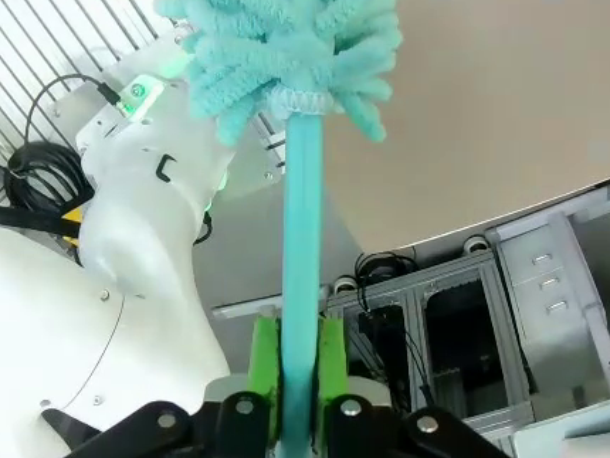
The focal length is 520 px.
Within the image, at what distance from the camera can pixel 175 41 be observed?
566mm

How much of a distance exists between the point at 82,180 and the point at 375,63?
2.141 ft

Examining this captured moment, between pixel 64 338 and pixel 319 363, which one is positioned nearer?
pixel 319 363

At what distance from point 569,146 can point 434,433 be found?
442 millimetres

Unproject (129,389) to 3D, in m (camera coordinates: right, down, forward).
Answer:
(-0.125, 0.118, 0.349)

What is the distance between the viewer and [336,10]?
119 mm

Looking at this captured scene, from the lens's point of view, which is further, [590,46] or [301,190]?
[590,46]

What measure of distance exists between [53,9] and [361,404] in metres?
0.618

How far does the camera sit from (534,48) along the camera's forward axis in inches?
15.76

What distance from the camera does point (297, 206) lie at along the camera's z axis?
0.125 meters

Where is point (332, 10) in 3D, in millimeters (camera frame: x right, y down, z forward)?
(7, -53, 119)

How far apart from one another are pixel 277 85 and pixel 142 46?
524 mm

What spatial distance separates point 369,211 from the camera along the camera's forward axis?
0.550 meters

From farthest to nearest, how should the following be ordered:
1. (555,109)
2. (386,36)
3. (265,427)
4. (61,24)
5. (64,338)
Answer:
(61,24) → (555,109) → (64,338) → (386,36) → (265,427)

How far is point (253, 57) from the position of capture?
0.390 ft

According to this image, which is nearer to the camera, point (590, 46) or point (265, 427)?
point (265, 427)

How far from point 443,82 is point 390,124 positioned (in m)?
0.064

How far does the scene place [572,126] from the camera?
44.6 centimetres

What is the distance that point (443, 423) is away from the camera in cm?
10.9

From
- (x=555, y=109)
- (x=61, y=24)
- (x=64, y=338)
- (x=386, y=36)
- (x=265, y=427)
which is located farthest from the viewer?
(x=61, y=24)

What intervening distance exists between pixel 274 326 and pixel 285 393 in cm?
1.9

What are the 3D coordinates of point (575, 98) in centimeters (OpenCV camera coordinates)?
(25.3, -11.6, 42.6)

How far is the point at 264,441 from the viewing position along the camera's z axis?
10.1 centimetres
